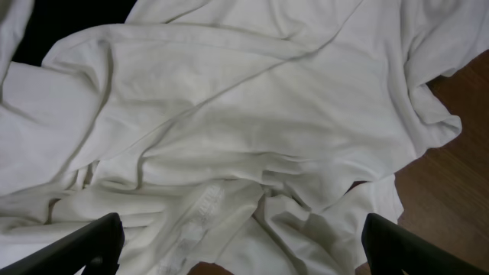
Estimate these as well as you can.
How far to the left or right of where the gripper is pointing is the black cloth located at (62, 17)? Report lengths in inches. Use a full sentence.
The left/right displacement of the black cloth located at (62, 17) relative to the tool tip is 4.6in left.
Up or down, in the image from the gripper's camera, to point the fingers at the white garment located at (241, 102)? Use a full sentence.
In the wrist camera image, pointing straight at the white garment located at (241, 102) requires the gripper to move up.
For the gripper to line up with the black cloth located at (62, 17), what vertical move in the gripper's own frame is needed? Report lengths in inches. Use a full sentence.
The up/down offset of the black cloth located at (62, 17) from the tool axis, in the gripper frame, is 2.8in up.
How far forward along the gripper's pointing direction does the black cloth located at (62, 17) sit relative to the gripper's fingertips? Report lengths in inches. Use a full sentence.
The remaining forward travel before the fingers are even with the black cloth located at (62, 17) is 4.1in.
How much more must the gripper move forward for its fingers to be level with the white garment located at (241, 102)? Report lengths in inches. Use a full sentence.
Ignoring sideways offset, the white garment located at (241, 102) is ahead of the fingertips along the tool axis by 4.6in.
